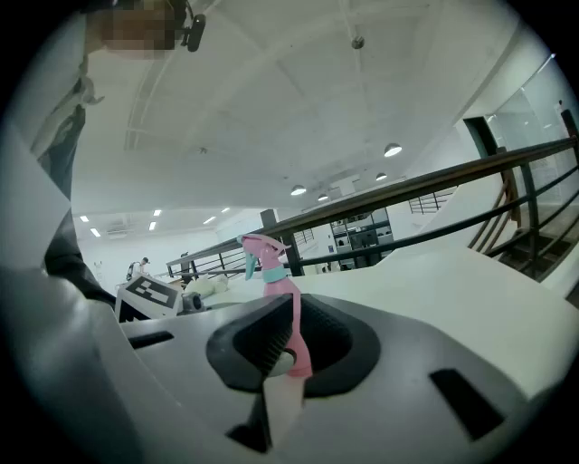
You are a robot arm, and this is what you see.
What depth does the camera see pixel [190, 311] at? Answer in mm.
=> around 134 millimeters
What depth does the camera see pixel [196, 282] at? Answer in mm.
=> around 600 millimeters
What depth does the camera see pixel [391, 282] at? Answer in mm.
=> around 318 millimeters
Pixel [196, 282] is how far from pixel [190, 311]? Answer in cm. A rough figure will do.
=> around 62 centimeters
